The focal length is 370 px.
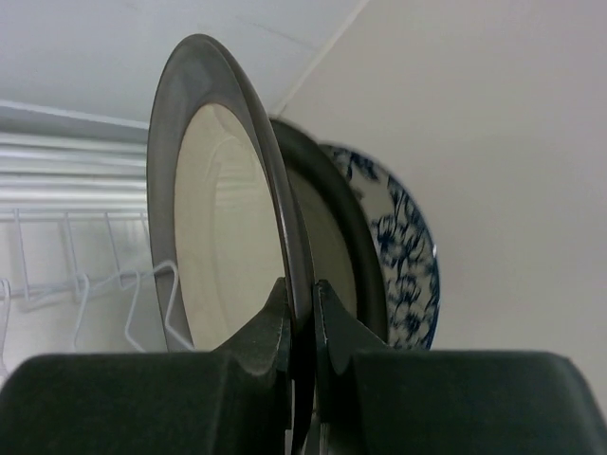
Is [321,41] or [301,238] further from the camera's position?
[321,41]

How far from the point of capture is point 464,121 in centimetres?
32.1

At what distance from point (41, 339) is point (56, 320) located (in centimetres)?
1.5

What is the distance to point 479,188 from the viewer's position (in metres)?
0.32

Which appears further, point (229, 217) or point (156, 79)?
point (156, 79)

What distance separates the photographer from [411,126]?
13.98 inches

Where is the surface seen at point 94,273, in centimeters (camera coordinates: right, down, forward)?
(-17.4, 3.3, 29.7)

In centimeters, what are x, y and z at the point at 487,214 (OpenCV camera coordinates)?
(15.0, -1.5, 31.6)

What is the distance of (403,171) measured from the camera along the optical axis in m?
0.36

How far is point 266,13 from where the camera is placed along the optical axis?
0.34 m

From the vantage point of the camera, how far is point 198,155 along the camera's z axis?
0.21 metres

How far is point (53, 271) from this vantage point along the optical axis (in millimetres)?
279

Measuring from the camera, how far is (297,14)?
14.17 inches

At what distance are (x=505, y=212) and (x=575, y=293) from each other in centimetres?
7.8

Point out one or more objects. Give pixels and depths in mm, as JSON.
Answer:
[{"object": "rack tines", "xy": [85, 237], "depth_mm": 306}, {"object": "blue floral plate", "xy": [407, 245], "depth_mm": 248}]

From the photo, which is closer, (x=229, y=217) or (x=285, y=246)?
(x=285, y=246)

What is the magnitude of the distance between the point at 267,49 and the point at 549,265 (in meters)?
0.33

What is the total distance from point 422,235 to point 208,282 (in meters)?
0.14
